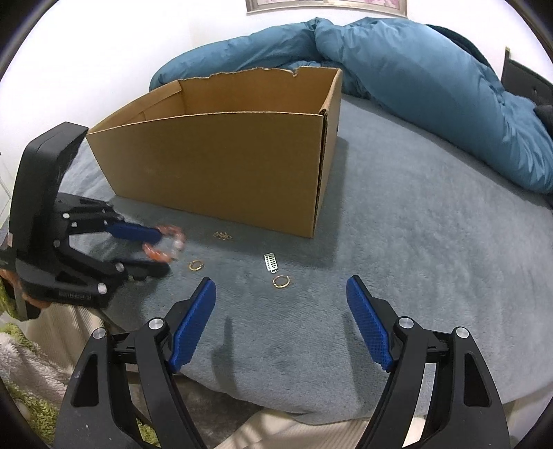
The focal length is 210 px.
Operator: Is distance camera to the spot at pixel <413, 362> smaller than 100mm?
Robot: yes
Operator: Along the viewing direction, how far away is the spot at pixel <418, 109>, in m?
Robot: 0.31m
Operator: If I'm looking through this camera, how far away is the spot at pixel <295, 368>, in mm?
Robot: 115mm
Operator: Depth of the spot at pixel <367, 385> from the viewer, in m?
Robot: 0.10m
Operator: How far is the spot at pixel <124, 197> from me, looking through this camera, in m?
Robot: 0.24m
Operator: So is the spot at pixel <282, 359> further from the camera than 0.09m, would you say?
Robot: yes
